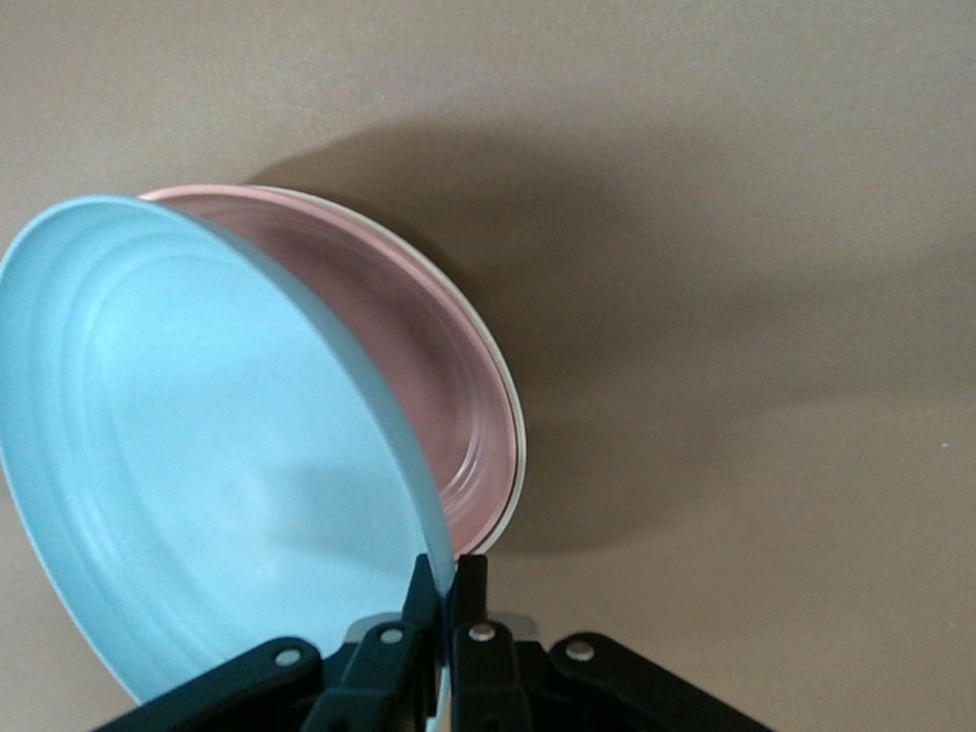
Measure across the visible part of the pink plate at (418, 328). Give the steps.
Physical size ≈ 14.1 cm
Opposite edges: (251, 186), (518, 491)
Apparent size = √((518 − 251)² + (491 − 186)²) = 405 px
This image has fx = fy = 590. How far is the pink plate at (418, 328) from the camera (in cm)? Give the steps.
Depth = focal length × physical size / apparent size = 590 × 14.1 / 405 = 20.5 cm
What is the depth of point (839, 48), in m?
0.17
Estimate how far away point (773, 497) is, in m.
0.24
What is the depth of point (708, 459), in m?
0.24
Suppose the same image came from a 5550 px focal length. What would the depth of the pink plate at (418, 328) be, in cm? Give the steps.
Depth = focal length × physical size / apparent size = 5550 × 14.1 / 405 = 193.2 cm
